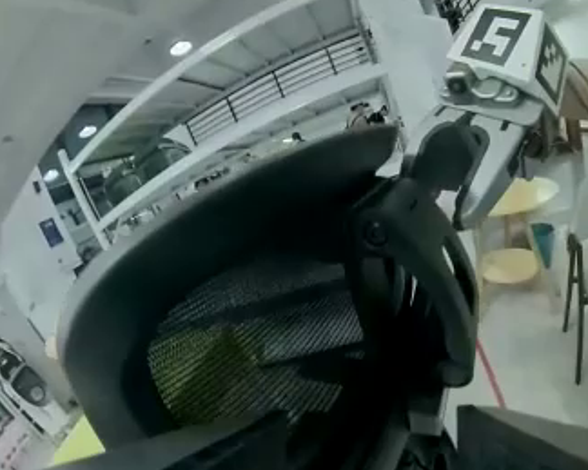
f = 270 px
camera-to-pixel 436,126 distance (cm):
22.5
pixel 436,126 to pixel 427,131 dist (cm):
1.0
measured depth of pixel 581,416 (cm):
54.0
lens-to-pixel 205,58 distance (cm):
130.9
pixel 450,35 depth (cm):
271.7
pixel 427,131 range from camera (cm):
23.0
